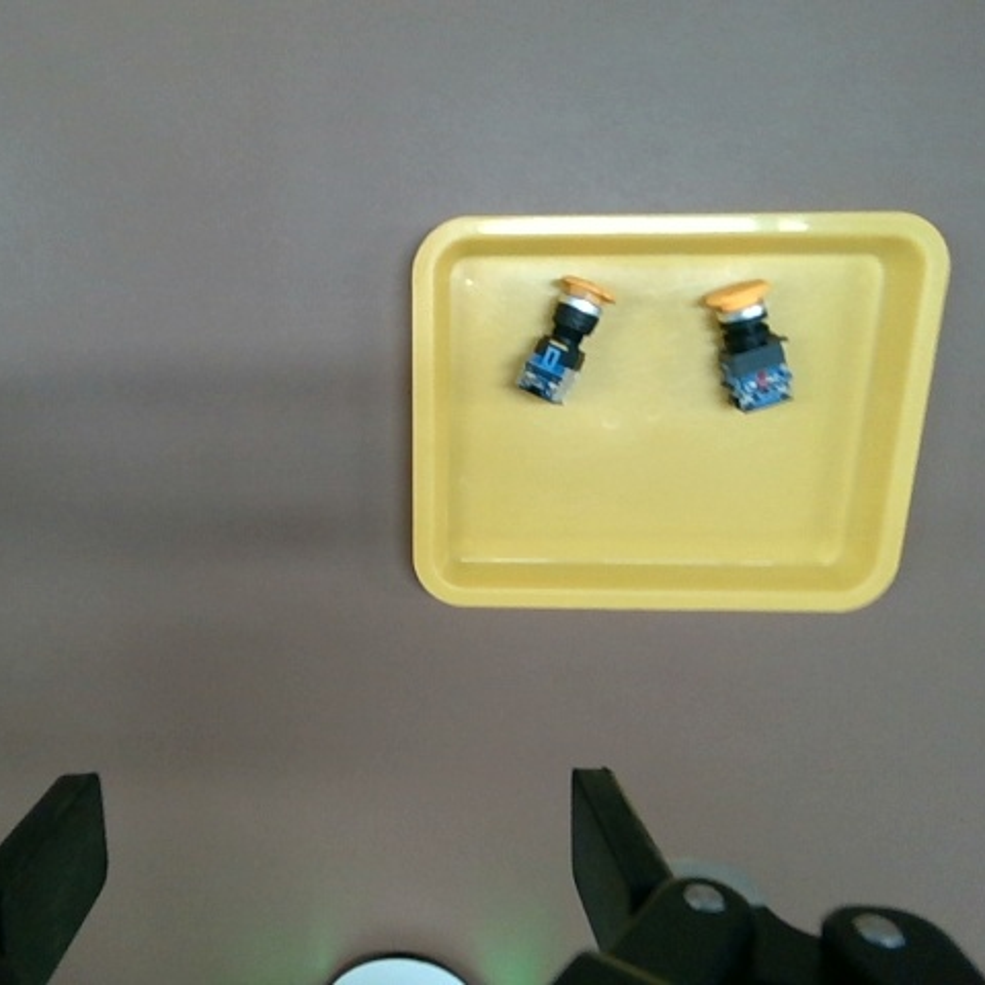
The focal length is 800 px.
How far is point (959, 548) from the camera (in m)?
0.56
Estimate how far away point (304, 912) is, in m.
0.68
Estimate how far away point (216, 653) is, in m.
0.61
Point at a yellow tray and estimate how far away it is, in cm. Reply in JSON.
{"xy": [653, 583], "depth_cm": 56.1}
